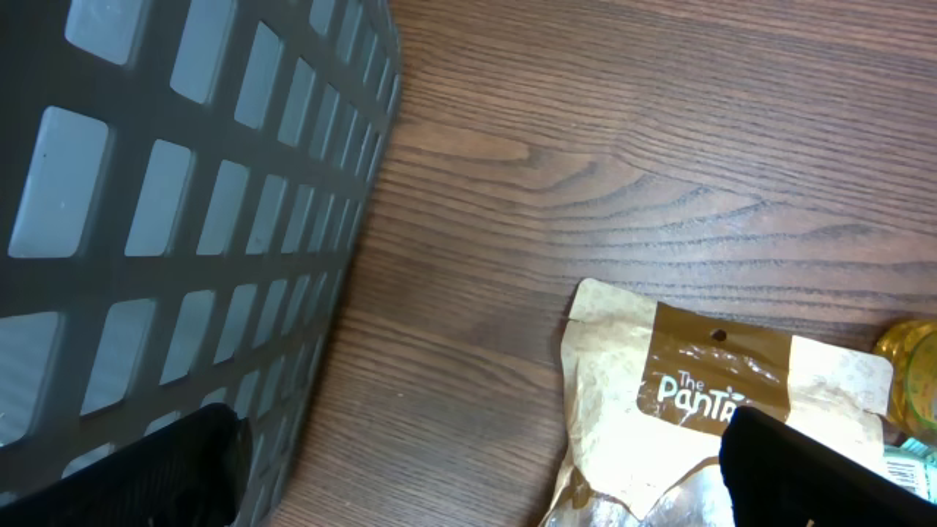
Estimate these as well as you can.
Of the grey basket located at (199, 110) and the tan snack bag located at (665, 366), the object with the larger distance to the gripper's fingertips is the tan snack bag.
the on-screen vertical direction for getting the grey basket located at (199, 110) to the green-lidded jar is down
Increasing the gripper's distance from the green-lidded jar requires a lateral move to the left.
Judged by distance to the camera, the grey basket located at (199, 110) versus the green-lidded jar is closer.
